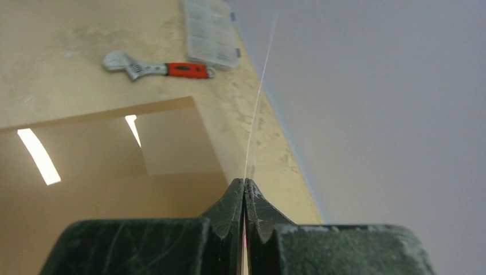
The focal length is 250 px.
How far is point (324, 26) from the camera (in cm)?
57.5
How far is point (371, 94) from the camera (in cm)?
54.3
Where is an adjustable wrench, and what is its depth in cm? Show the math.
Position in the image: (118, 61)
Opposite edges: (102, 61), (201, 78)
Span in pixels = √((201 − 102)² + (78 − 61)²) = 100 px
Real span ≈ 21.0 cm
Distance = focal length × real span / span in pixels = 250 × 21.0 / 100 = 52.5 cm
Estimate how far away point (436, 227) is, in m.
0.524
